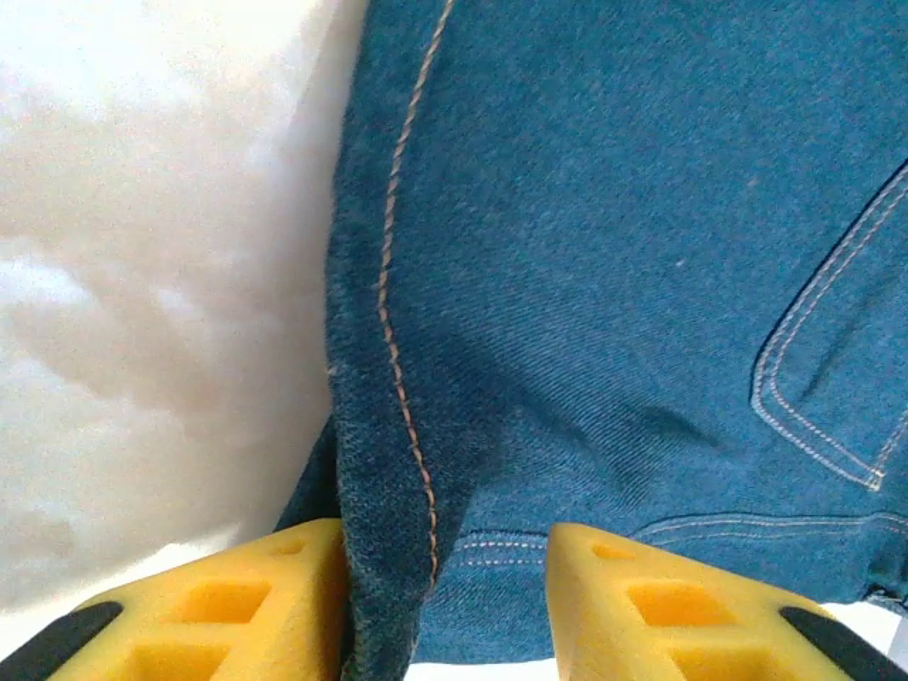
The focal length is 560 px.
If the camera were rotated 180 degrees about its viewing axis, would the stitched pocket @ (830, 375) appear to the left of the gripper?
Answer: Yes
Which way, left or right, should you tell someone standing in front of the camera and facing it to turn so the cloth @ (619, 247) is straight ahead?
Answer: Left
